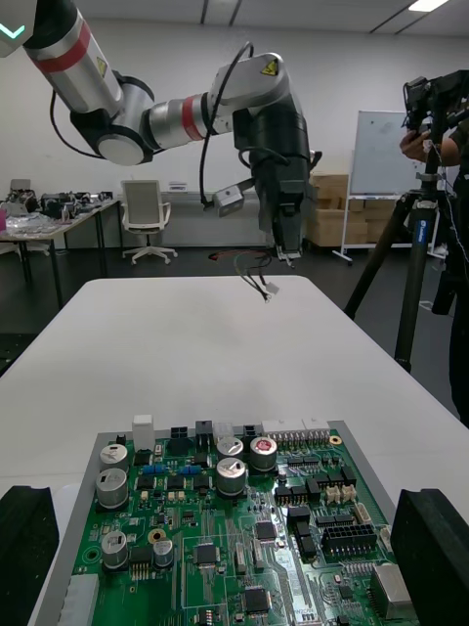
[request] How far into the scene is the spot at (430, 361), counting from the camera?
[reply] It's 2463 mm away.
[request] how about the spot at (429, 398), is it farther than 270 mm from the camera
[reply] yes
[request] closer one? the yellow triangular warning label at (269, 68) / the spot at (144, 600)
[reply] the spot at (144, 600)
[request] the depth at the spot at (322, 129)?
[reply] Somewhere near 4964 mm.
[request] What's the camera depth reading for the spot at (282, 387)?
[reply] It's roughly 641 mm from the lens.
